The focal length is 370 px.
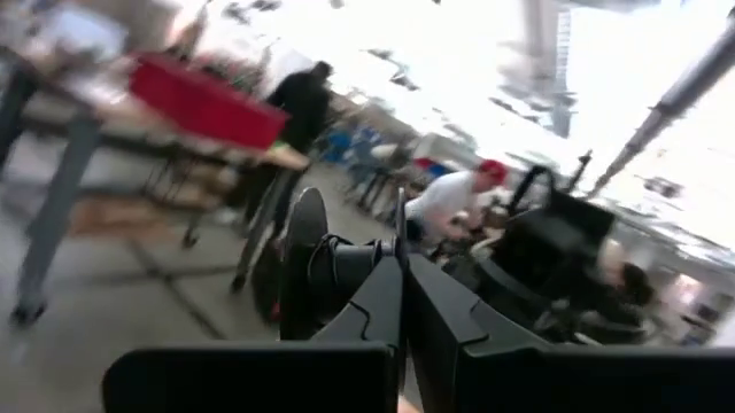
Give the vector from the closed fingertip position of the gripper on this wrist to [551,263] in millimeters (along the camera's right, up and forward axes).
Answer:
(116, -18, 147)

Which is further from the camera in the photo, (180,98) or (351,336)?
(180,98)

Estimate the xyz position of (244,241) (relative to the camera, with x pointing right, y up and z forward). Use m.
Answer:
(-1.092, -0.278, 3.228)

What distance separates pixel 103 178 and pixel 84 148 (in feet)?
2.690

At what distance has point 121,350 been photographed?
1.589 m

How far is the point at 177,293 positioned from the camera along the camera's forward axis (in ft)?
7.002

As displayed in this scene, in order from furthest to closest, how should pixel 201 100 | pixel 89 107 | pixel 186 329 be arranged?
pixel 186 329, pixel 201 100, pixel 89 107

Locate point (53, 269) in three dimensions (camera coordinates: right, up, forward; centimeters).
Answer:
(-157.9, -29.8, 183.6)

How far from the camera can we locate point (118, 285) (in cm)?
195.9

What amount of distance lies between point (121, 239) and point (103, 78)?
0.702m

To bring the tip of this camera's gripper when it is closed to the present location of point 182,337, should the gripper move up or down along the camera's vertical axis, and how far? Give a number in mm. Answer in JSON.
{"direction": "down", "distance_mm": 618}

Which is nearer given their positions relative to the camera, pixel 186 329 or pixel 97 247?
pixel 186 329

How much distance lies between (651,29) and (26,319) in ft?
11.501

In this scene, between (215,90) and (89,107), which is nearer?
(89,107)

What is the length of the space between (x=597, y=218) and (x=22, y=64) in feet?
6.263

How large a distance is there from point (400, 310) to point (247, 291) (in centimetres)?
264.1

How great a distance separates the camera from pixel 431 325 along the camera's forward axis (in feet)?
0.252

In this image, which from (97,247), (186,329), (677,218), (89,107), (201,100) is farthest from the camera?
(677,218)

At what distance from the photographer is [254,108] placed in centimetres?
163.2

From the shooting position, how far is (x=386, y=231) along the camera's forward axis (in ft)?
19.172

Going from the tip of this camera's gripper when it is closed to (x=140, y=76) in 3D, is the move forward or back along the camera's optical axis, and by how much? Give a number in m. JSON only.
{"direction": "forward", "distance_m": 1.357}

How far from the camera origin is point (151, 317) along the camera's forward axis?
6.084 feet

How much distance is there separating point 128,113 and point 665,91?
9.330ft

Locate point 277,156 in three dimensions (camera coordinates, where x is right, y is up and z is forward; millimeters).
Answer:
(-492, 281, 1979)

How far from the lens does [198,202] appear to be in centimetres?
236.7

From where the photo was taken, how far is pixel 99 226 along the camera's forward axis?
161.2 cm

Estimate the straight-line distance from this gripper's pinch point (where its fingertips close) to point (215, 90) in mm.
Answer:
1526
